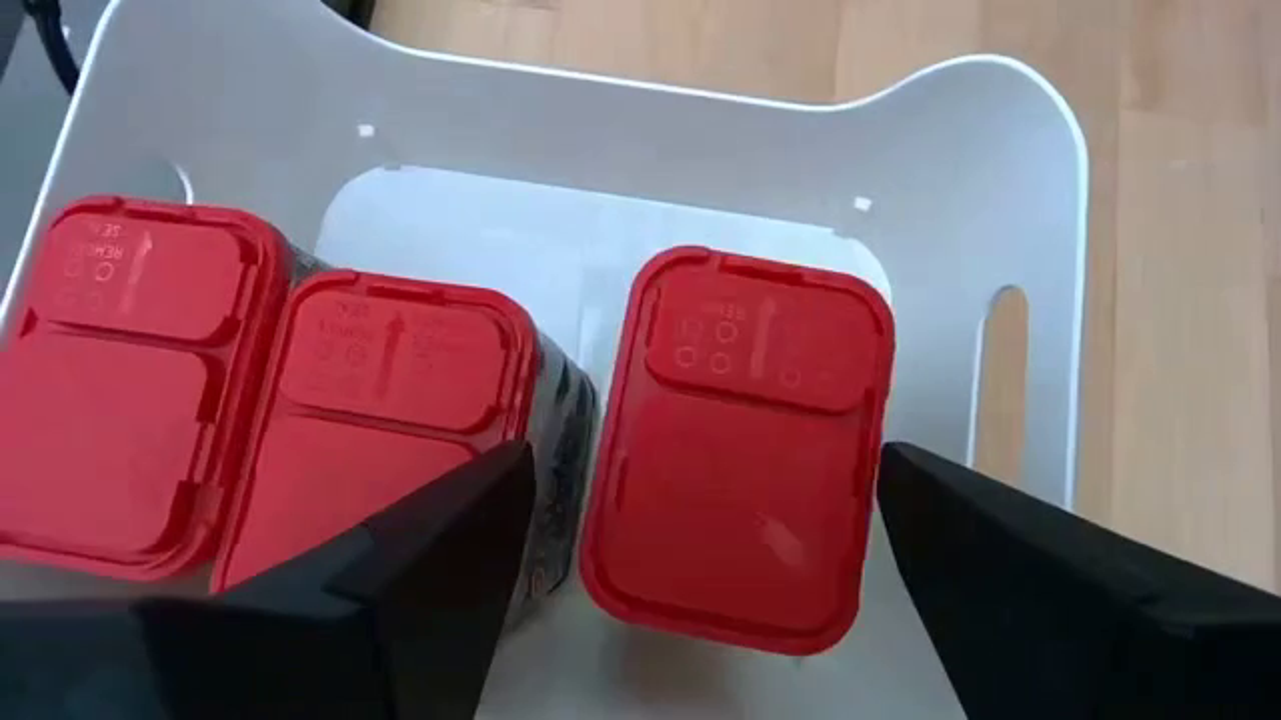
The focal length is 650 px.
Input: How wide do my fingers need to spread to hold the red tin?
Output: 4.5 centimeters
